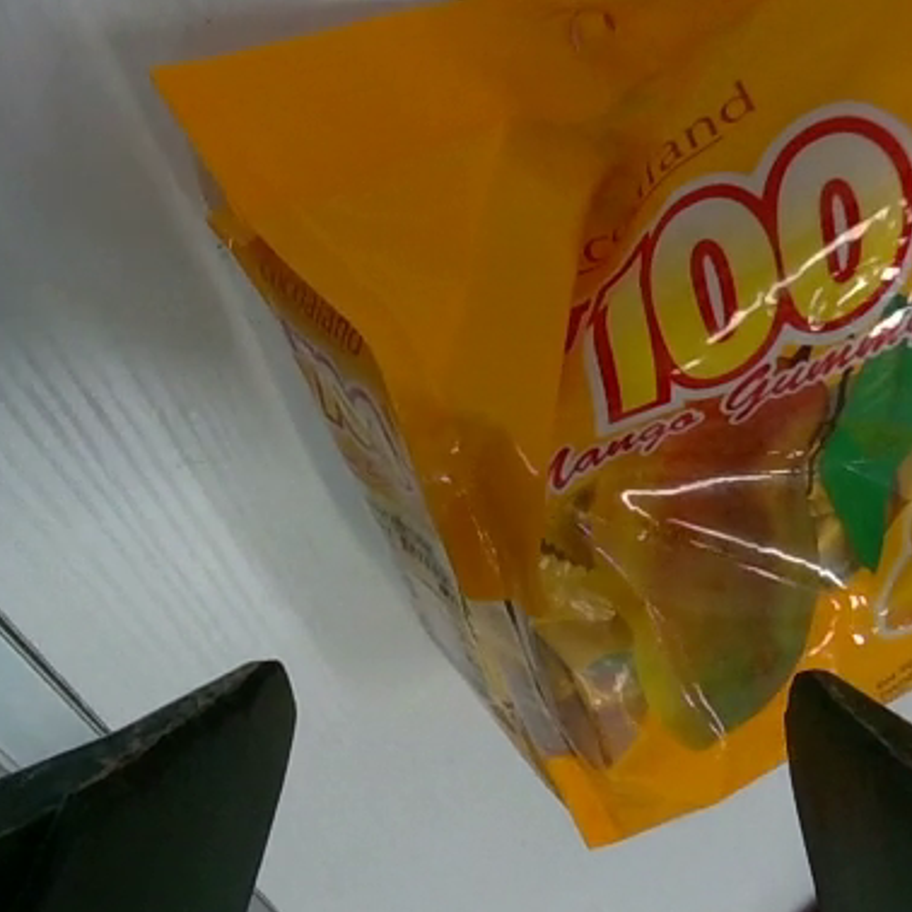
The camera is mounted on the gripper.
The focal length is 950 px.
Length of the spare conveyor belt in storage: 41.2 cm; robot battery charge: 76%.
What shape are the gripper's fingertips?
Tapered, with blunt tips
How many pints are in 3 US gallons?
24 pints
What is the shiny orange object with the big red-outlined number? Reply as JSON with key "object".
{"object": "bag of mango gummies"}
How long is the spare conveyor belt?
The spare conveyor belt is 41.2 cm long.
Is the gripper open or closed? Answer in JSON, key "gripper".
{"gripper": "open"}
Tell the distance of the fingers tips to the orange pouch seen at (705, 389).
51 mm.
